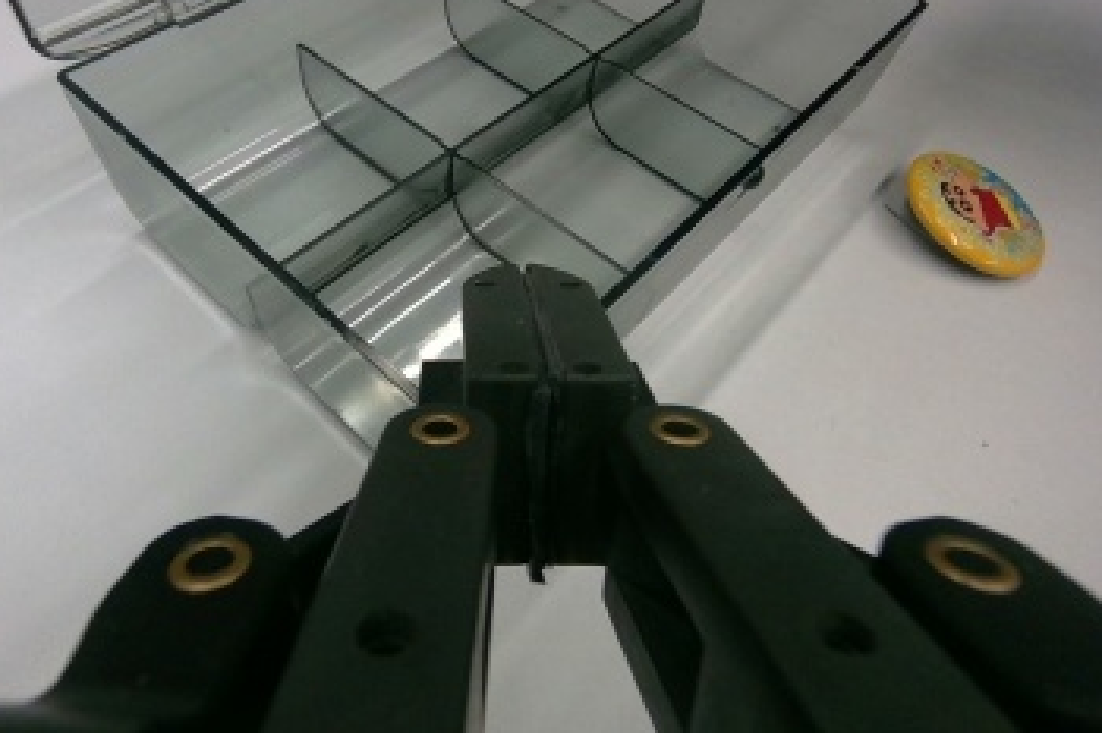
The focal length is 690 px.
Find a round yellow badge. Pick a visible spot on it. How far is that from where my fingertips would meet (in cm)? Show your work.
Where the fingertips would meet: pixel (533, 367), depth ≈ 11.2 cm
Round yellow badge: pixel (974, 215), depth ≈ 19.1 cm
Forward = object depth - fingertip depth = 19.1 - 11.2 = 7.9 cm
Right of the fingertips ≈ 13.2 cm
Down from the fingertips ≈ -4.2 cm
Straight-line distance = sqrt(forward^2 + right^2 + down^2) = sqrt(7.9^2 + 13.2^2 + (-4.2)^2) = 15.9 cm
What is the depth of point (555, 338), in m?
0.089
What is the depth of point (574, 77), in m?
0.192
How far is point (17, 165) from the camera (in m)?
0.193
